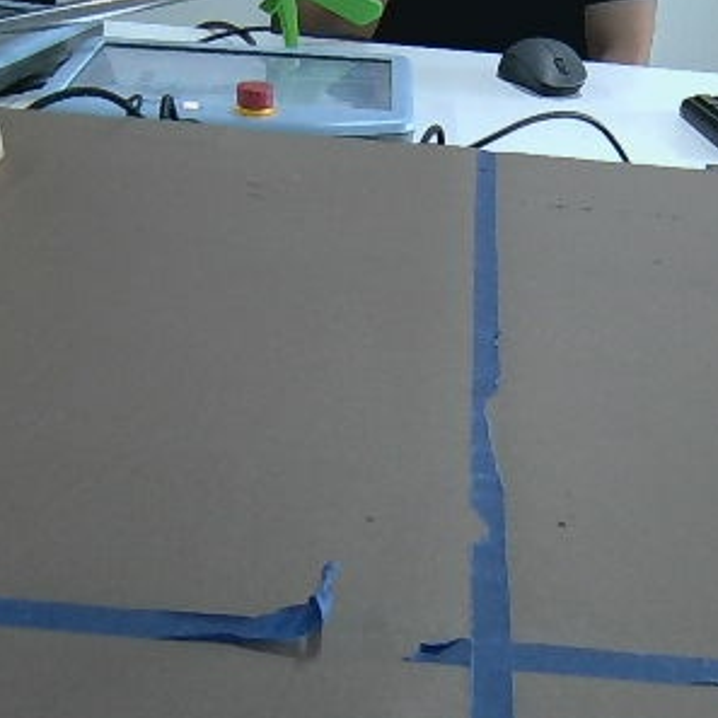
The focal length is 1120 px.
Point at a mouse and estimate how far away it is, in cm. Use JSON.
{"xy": [537, 64], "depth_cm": 110.0}
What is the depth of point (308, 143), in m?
0.59
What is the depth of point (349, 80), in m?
0.97
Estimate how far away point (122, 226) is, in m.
0.48
